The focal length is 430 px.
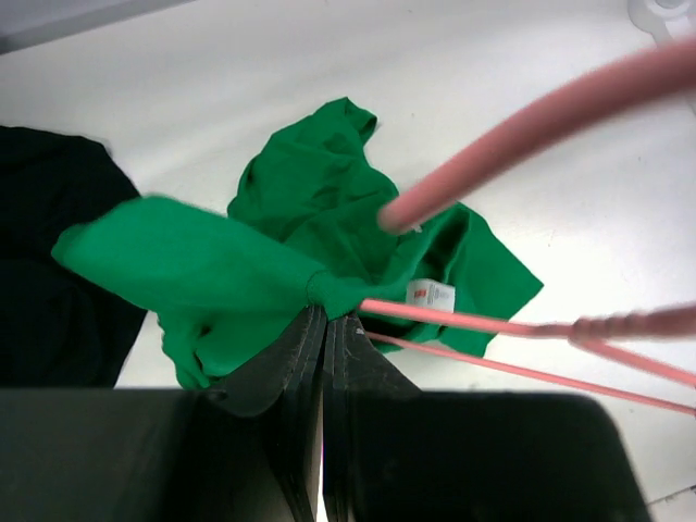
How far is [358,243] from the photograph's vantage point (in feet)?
1.395

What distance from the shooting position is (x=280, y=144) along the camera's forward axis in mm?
448

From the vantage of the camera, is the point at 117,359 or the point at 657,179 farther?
the point at 657,179

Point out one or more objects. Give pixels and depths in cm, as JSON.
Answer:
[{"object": "t-shirt", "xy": [314, 196], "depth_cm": 43.9}]

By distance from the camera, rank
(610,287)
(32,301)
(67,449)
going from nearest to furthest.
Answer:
1. (67,449)
2. (32,301)
3. (610,287)

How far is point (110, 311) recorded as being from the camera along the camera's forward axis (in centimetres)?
43.6

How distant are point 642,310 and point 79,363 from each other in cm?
59.8

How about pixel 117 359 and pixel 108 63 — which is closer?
pixel 117 359

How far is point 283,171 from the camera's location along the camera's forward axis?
0.440 m

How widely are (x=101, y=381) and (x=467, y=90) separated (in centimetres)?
51.2

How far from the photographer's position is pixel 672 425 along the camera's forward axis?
1.482ft

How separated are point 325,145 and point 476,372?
0.292 m

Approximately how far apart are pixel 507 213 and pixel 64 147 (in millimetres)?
490

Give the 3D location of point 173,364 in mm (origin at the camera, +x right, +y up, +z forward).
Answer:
(-180, -102, 446)

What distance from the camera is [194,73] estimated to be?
486 millimetres

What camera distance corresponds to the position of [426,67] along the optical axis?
49.5cm

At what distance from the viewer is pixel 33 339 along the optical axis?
1.309 ft

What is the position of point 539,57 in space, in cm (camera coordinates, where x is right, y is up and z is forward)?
(23.4, 25.1, 50.2)
